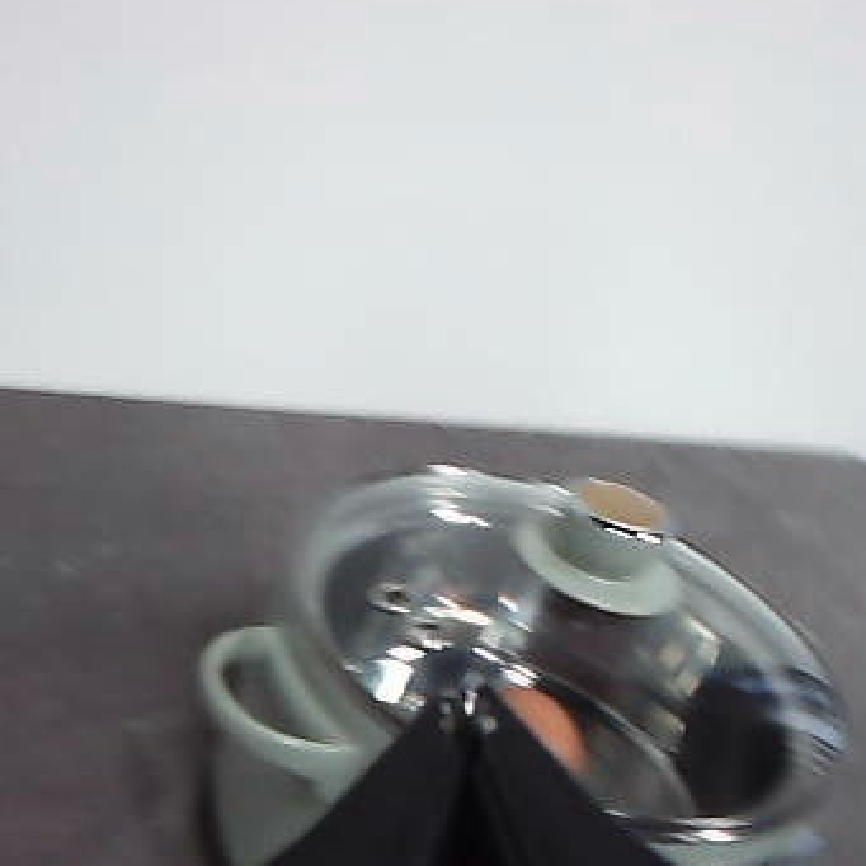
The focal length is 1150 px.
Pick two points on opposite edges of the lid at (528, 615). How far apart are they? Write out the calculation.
Physical size ≈ 23.0 cm
Endpoints: (313, 530), (841, 740)
Size in pixels = √((841 - 313)² + (740 - 530)²) = 568 px
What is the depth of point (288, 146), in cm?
80.0
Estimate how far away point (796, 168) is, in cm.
100.3
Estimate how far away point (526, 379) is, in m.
1.004
